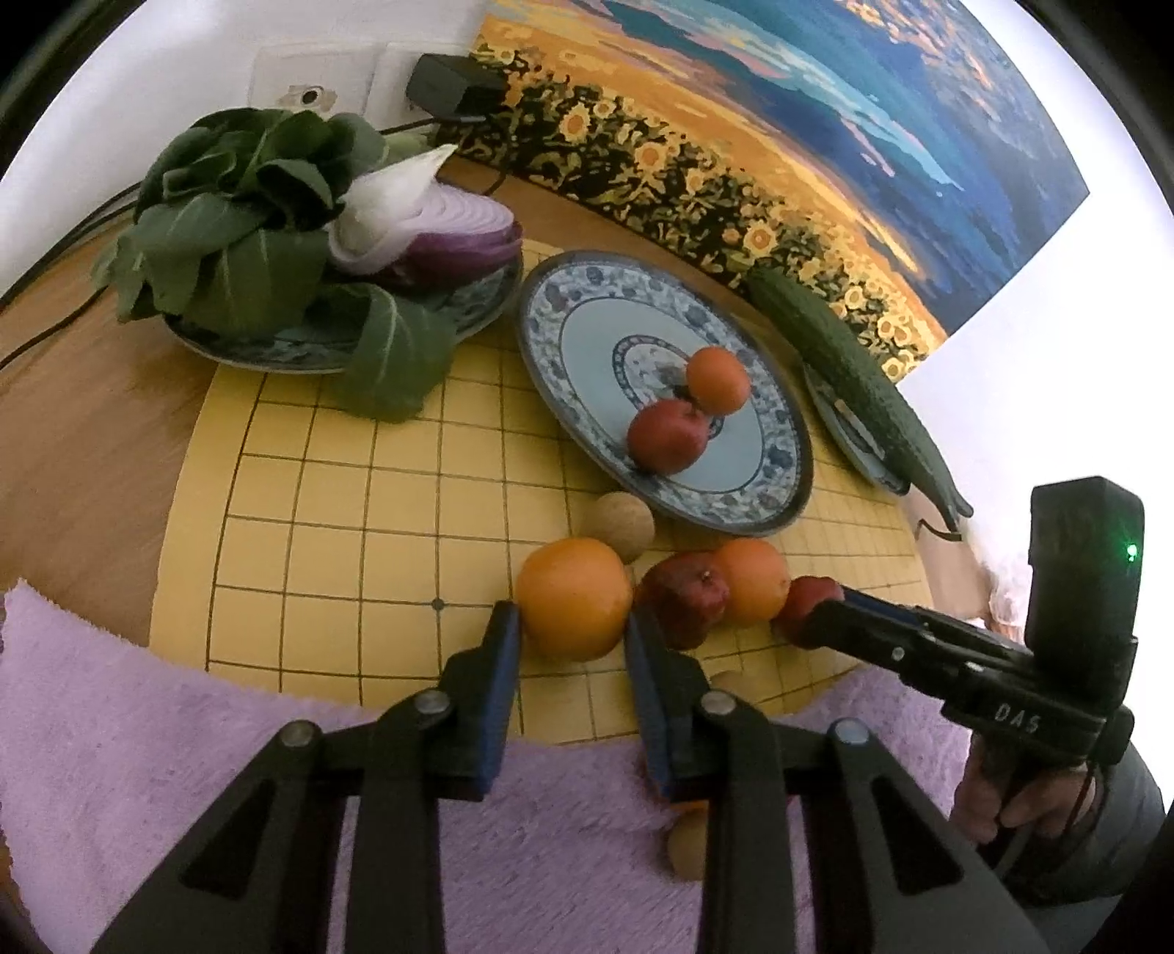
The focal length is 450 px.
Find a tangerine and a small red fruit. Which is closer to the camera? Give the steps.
Tangerine: pixel (572, 591), depth: about 11.4 cm
Small red fruit: pixel (666, 432), depth: about 16.2 cm
Depths: 11.4 < 16.2
Closer: tangerine
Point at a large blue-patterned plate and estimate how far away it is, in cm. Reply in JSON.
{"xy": [609, 329], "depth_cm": 21.6}
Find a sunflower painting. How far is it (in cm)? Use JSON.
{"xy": [789, 164], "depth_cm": 23.7}
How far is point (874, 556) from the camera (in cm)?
25.0
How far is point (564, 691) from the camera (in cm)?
13.3
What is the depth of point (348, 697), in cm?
10.5
